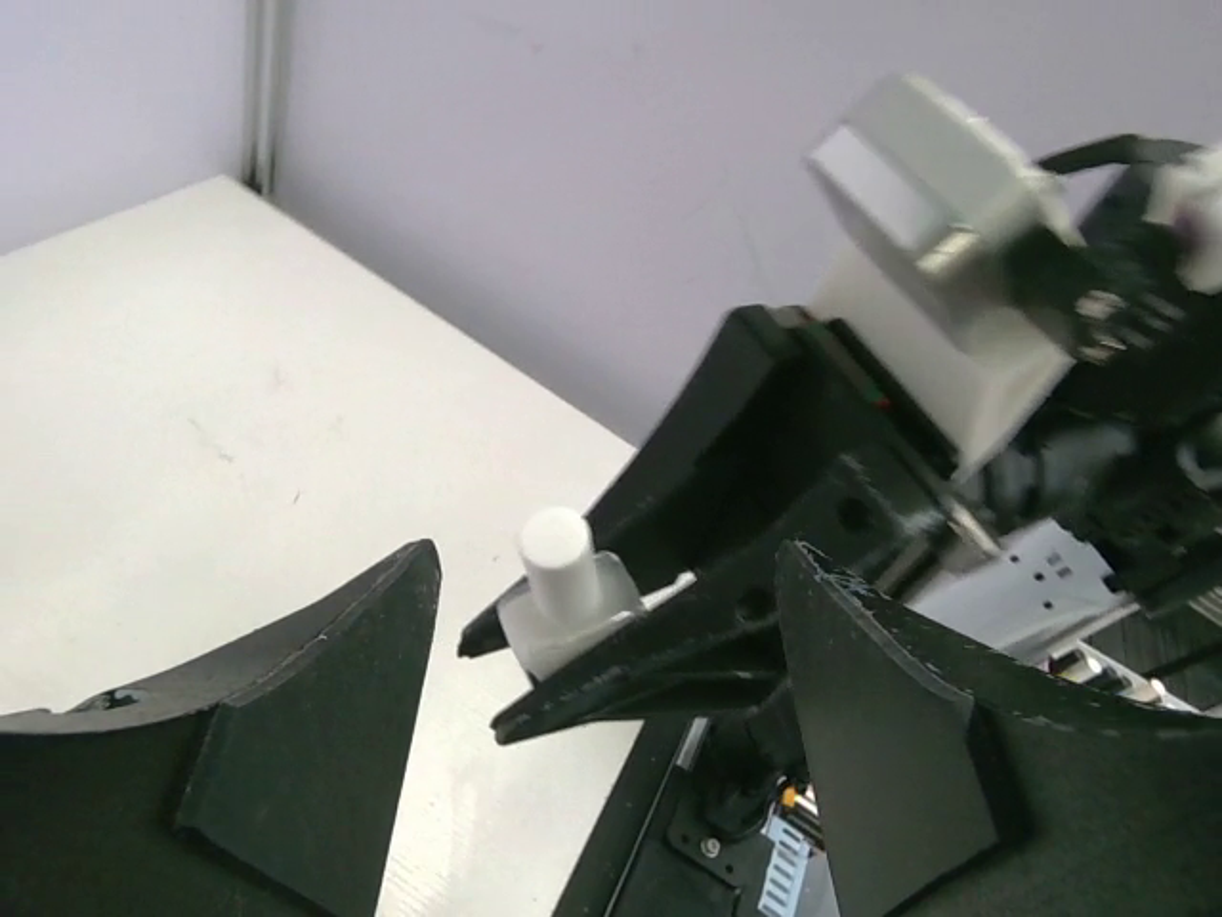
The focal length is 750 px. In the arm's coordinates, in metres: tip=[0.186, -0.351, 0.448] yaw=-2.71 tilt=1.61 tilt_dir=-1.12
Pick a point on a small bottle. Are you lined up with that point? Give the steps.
Small bottle: pixel (579, 593)
Going straight down, the gripper lands at: (523, 681)
Offset right in the picture ~ 0.005 m
Offset up in the picture ~ 0.012 m
Picture right, in the arm's axes = (cos(yaw), sin(yaw)) = (cos(-2.71), sin(-2.71)) = (-0.908, -0.418)
Picture up, in the arm's axes = (-sin(yaw), cos(yaw)) = (0.418, -0.908)
Move = offset right * picture right + offset up * picture up = 0.005 * (-0.908, -0.418) + 0.012 * (0.418, -0.908) = (0.000, -0.013) m
New position = tip + move = (0.186, -0.351) + (0.000, -0.013) = (0.186, -0.364) m
Distance to move = sqrt(0.000**2 + (-0.013)**2) = 0.013 m
Lined up (within 0.02 m)? 0.013 < 0.02, so yes
